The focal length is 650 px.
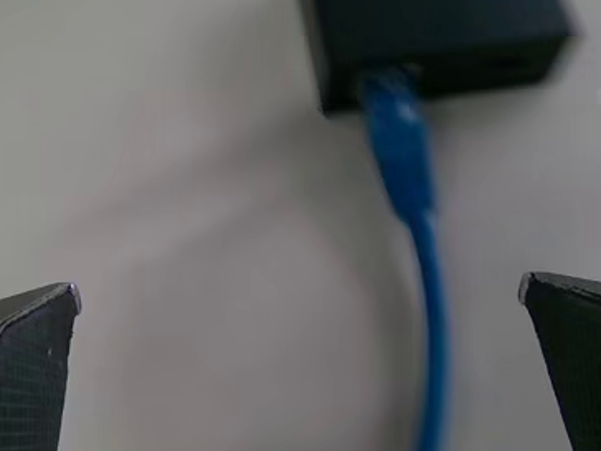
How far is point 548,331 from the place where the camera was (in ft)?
0.324

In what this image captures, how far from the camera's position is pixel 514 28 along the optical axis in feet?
0.487

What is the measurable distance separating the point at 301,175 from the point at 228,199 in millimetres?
18

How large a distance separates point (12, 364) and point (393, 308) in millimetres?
85

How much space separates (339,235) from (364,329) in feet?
0.073

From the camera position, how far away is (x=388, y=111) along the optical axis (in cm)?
14.3

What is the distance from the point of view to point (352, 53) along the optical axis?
14.5 cm

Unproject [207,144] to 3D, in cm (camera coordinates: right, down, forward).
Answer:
(-2.3, -1.9, 15.7)

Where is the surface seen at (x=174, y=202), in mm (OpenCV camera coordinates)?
(-29, -5, 150)

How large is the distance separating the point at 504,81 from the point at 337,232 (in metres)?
0.053

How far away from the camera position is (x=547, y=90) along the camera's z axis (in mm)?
160

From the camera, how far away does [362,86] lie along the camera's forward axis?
0.149 meters

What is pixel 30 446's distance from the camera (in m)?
0.074

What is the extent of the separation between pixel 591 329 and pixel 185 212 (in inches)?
3.57

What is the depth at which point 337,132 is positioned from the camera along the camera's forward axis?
157 millimetres

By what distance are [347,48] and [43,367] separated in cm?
9.6

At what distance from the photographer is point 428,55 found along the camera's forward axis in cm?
14.7

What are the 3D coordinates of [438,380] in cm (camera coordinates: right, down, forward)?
(2.7, 3.0, 12.7)
